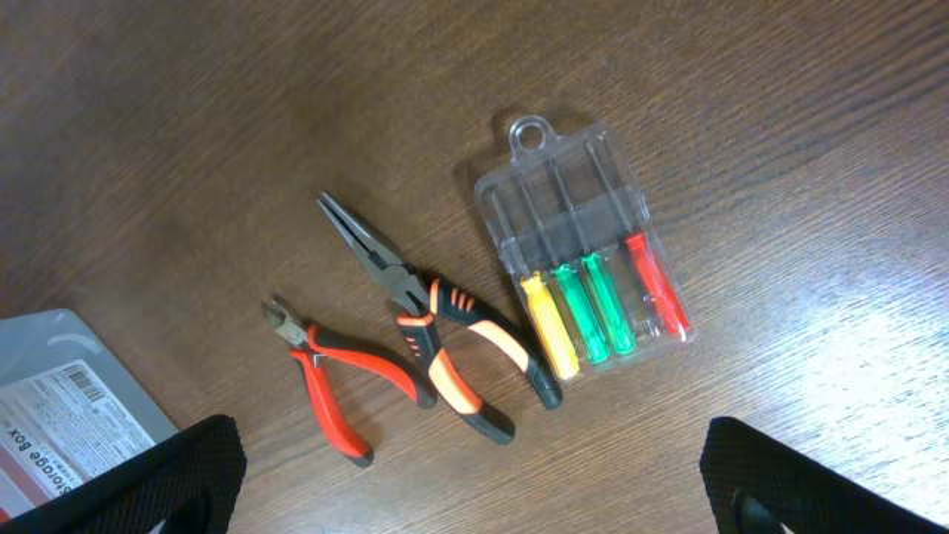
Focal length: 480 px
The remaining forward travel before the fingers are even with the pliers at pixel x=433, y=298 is 15 cm.
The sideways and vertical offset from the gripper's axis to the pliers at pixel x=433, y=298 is 2 cm left and 5 cm down.
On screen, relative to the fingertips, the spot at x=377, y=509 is lower.
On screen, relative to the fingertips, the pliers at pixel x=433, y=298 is higher.
